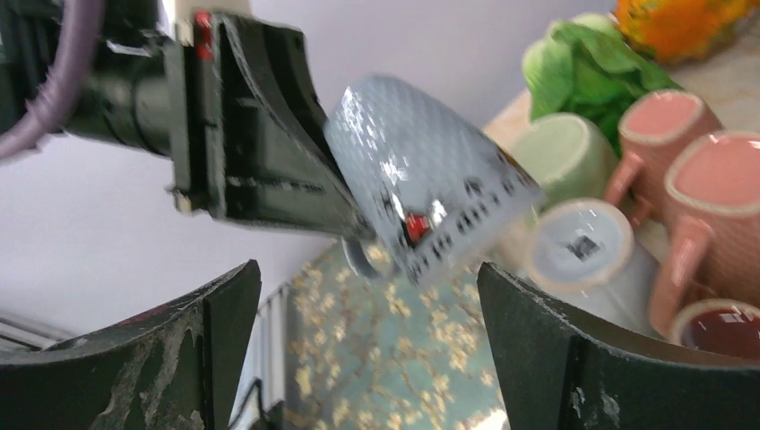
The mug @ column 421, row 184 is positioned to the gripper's right.
